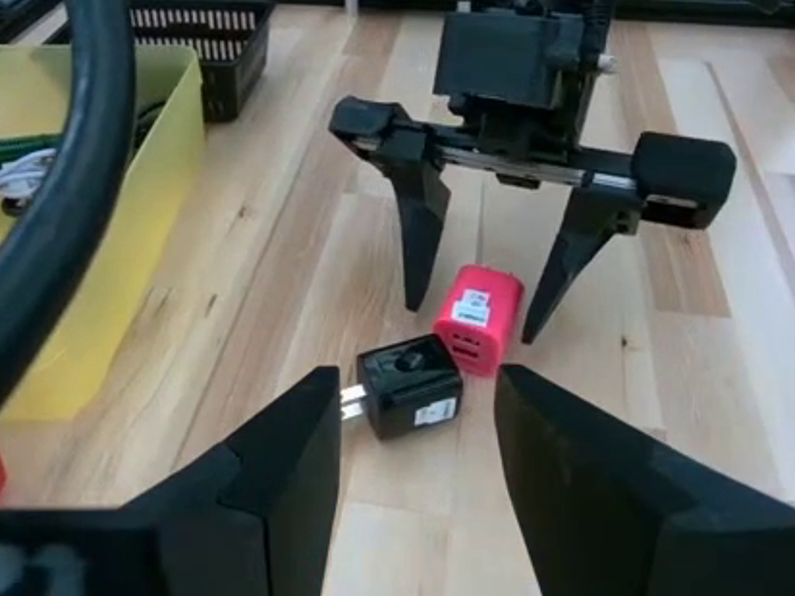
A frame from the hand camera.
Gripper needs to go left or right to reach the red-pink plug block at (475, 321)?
Right.
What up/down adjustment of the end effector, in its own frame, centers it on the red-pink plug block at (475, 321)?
Down: 5.6 cm.
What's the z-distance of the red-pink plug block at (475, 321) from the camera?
28.2 cm.
